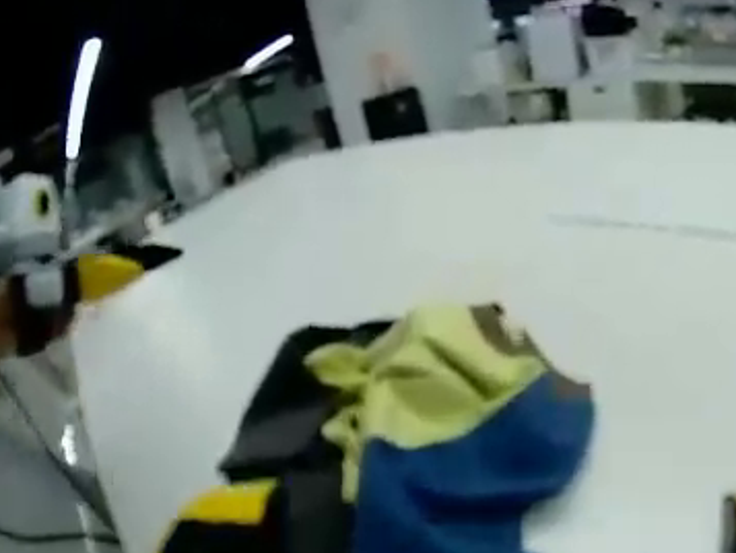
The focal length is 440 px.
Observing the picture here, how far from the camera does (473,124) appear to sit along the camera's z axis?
296.2 centimetres

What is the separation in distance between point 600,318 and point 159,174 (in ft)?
19.779

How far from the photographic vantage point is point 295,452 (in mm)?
286

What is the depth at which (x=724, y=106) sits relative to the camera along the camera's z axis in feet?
7.081

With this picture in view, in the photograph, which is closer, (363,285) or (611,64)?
(363,285)

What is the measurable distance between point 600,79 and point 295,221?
1.959m

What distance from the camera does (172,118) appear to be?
17.377 ft

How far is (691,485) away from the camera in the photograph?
160mm

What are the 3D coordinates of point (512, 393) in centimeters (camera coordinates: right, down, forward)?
(8.1, 6.8, 23.3)

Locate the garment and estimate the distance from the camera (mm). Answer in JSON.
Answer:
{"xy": [433, 461], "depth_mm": 214}

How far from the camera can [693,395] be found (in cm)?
20.8

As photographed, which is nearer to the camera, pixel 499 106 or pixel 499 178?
pixel 499 178

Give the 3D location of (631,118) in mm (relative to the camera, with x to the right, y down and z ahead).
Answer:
(1356, -885, 1891)

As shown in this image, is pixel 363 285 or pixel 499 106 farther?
pixel 499 106

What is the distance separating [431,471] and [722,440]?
17.0 cm

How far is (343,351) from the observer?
33.7 centimetres

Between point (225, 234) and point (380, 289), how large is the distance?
0.698 m

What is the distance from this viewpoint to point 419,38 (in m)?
2.617
